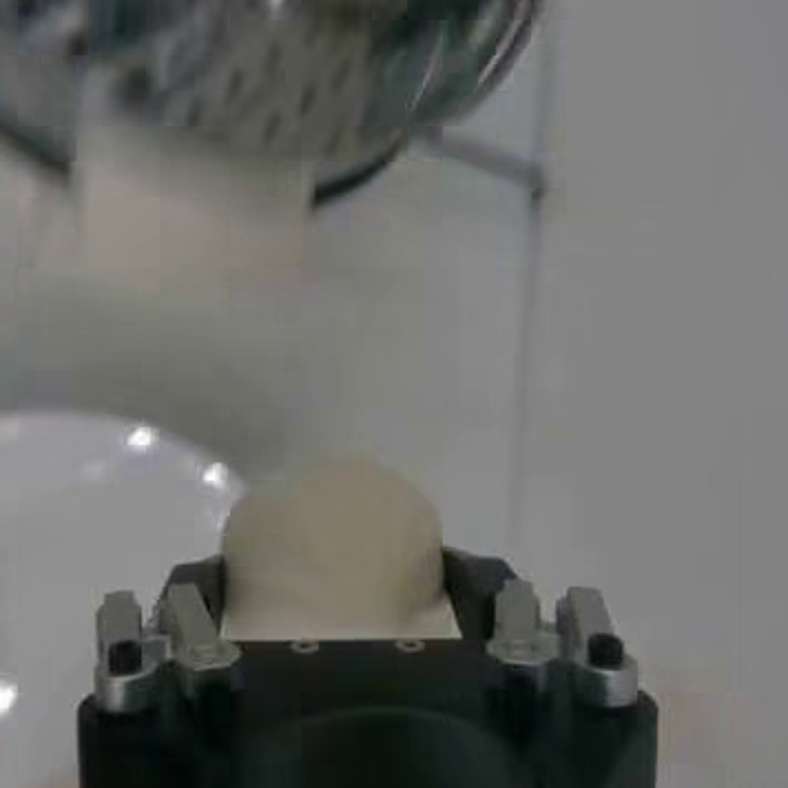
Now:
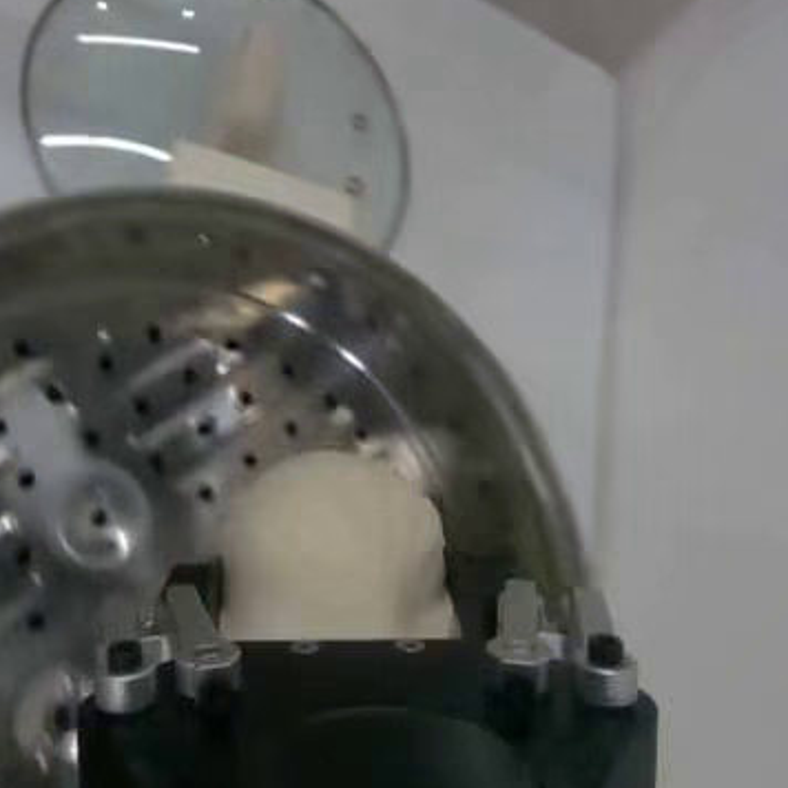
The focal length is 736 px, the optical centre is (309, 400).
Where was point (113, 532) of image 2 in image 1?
out of view
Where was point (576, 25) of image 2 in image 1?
out of view
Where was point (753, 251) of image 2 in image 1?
out of view
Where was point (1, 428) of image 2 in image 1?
out of view
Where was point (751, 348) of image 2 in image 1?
out of view
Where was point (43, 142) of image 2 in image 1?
out of view
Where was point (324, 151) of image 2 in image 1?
out of view
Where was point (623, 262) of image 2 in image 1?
out of view
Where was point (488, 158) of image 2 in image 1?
out of view
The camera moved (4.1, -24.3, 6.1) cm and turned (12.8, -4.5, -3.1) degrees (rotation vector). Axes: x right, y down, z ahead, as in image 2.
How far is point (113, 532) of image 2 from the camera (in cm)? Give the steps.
Same point in image 1: out of view, so can't triangulate
Depth ~ 28.8 cm
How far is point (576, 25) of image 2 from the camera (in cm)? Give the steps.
Same point in image 1: out of view, so can't triangulate
Depth ~ 70.5 cm
